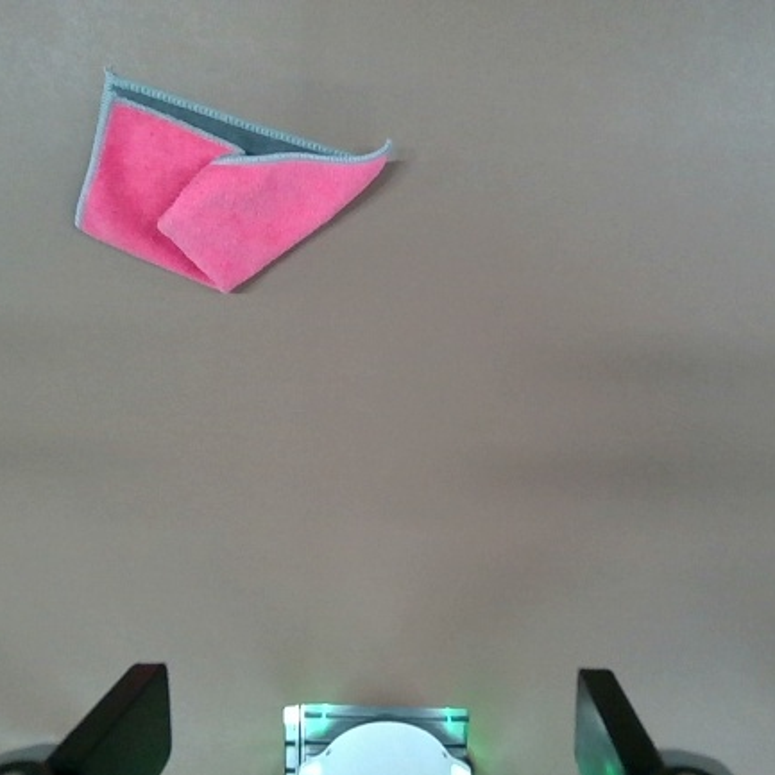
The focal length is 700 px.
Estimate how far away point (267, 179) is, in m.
0.501
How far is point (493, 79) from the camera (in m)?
0.522
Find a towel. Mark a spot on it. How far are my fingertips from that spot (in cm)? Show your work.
Where the fingertips would meet: at (379, 684), depth ≈ 16.4 cm
Towel: at (203, 192), depth ≈ 49.1 cm
Ahead = object depth - fingertip depth = 49.1 - 16.4 = 32.7 cm
Right of the fingertips ≈ -14.7 cm
Down from the fingertips ≈ -23.1 cm
Distance = √(ahead² + right² + down²) = √(32.7² + (-14.7)² + (-23.1)²) = 42.6 cm
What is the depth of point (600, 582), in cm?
68.4
